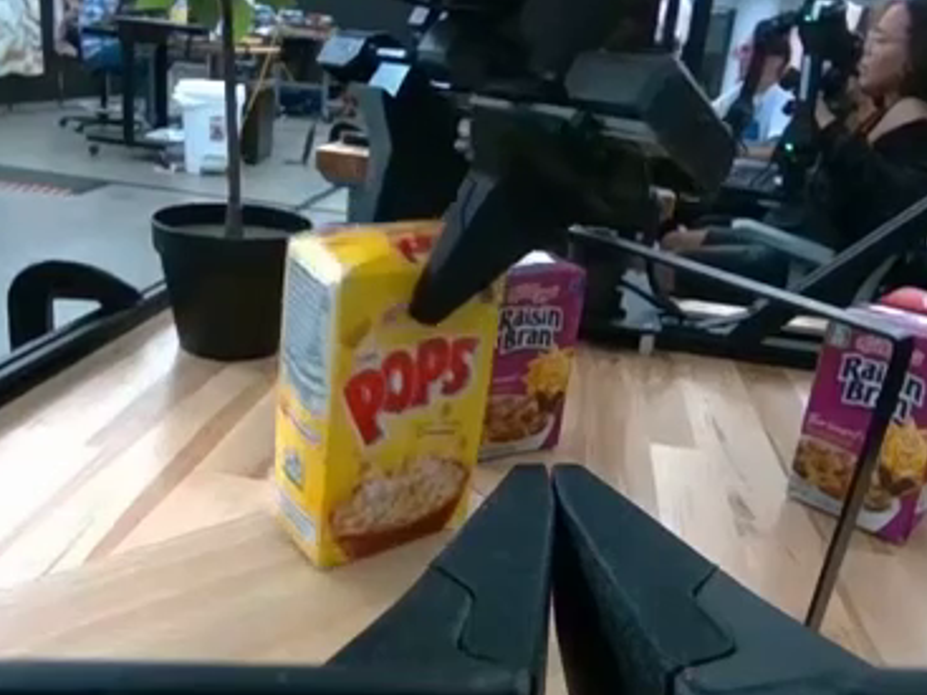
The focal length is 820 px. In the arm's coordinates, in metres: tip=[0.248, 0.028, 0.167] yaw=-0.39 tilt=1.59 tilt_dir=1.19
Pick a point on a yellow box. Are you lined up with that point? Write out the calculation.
Yellow box: at (375, 395)
Going straight down, the gripper lands: below the image
Error right in the image ≈ -0.046 m
Error up in the image ≈ 0.182 m
Image right, in the arm's axes = (cos(yaw), sin(yaw)) = (cos(-0.39), sin(-0.39)) = (0.925, -0.380)
Image up, in the arm's axes = (-sin(yaw), cos(yaw)) = (0.380, 0.925)
Move = error right × image right + error up × image up = -0.046 × (0.925, -0.380) + 0.182 × (0.380, 0.925) = (0.027, 0.186) m
New position = tip + move = (0.248, 0.028) + (0.027, 0.186) = (0.275, 0.214) m
Distance to move = √(0.027² + 0.186²) = 0.188 m
Lined up (within 0.02 m)? 0.188 ≥ 0.02, so no
